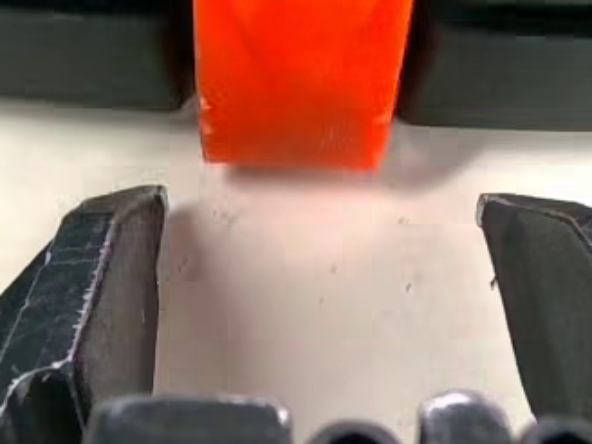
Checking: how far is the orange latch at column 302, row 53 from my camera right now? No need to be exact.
9 cm

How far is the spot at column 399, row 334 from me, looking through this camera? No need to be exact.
11 cm

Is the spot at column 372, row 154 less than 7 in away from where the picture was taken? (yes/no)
Yes

